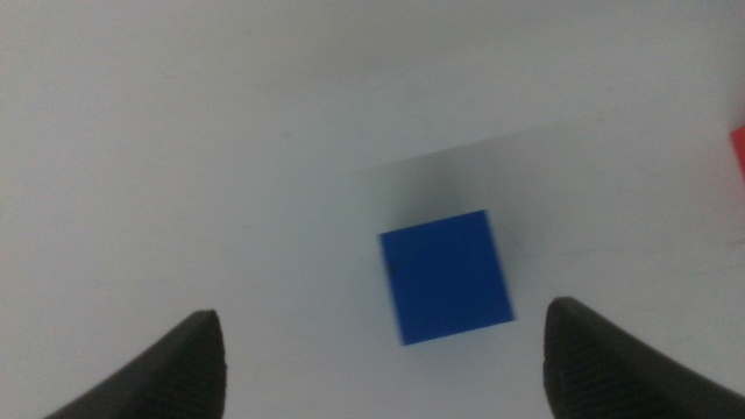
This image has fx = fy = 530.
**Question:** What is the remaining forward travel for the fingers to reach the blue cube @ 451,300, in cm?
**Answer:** 9.7 cm

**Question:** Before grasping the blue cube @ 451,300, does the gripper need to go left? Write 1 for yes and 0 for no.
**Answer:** 0

